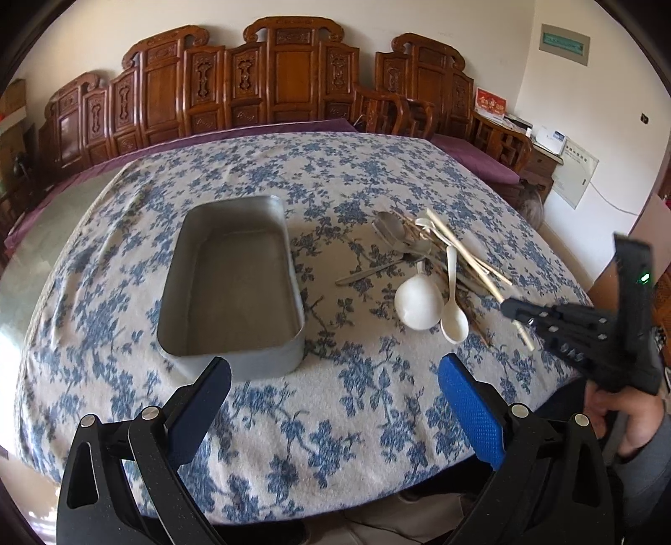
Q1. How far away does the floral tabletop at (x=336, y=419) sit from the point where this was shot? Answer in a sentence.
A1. The floral tabletop at (x=336, y=419) is at a depth of 191mm.

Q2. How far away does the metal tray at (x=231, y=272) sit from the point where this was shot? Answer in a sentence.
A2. The metal tray at (x=231, y=272) is at a depth of 284mm.

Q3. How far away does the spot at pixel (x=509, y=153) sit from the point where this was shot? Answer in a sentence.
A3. The spot at pixel (x=509, y=153) is at a depth of 1072mm.

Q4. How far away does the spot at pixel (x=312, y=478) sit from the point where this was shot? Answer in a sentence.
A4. The spot at pixel (x=312, y=478) is at a depth of 157mm.

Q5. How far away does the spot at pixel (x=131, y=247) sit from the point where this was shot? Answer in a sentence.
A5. The spot at pixel (x=131, y=247) is at a depth of 298mm.

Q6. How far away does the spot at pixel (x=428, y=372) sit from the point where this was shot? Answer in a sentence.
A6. The spot at pixel (x=428, y=372) is at a depth of 226mm.

